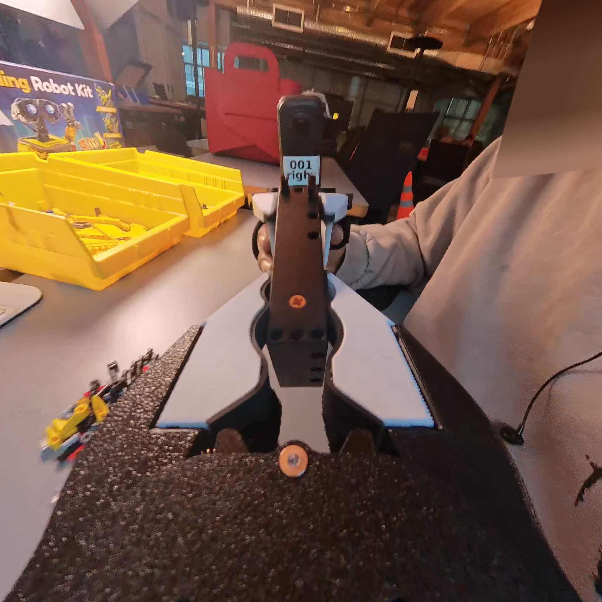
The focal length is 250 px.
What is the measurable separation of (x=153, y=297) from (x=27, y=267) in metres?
0.163

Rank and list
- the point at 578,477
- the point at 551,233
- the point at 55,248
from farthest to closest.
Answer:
the point at 55,248, the point at 551,233, the point at 578,477

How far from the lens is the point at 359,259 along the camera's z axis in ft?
1.223

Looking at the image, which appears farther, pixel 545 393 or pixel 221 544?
pixel 545 393

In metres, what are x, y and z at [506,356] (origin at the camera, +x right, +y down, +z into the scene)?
(0.171, 0.047, 0.210)

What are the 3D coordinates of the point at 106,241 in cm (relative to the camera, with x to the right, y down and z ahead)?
(-31.0, -9.4, 40.2)

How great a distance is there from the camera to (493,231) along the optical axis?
24.3 cm

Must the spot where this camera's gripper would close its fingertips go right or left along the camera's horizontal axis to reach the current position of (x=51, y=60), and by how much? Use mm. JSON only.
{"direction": "left", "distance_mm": 452}

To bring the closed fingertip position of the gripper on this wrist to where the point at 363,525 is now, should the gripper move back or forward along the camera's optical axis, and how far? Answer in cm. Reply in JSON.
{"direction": "back", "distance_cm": 10.9}

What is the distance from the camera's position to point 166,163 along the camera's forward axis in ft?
2.051

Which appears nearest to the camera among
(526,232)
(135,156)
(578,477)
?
(578,477)

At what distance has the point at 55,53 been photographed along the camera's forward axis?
1.507 feet

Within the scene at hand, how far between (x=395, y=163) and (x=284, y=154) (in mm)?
1091

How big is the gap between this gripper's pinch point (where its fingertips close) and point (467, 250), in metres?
0.214

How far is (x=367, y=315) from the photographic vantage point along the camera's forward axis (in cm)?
10.1

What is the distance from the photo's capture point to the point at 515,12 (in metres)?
3.914

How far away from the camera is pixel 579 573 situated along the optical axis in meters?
0.146

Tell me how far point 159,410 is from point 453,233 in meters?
0.399

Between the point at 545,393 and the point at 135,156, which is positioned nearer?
the point at 545,393

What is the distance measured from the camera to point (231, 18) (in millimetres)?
4736

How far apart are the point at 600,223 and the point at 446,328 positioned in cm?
13.5

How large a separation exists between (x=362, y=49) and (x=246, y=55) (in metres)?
5.886

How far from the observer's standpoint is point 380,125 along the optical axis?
1207mm

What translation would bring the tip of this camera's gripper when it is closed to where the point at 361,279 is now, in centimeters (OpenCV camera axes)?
(9.4, -1.9, 23.7)

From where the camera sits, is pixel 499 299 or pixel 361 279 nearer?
pixel 499 299

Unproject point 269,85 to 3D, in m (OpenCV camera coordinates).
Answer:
(-0.106, -0.723, 0.849)

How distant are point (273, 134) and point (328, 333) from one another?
3.378ft
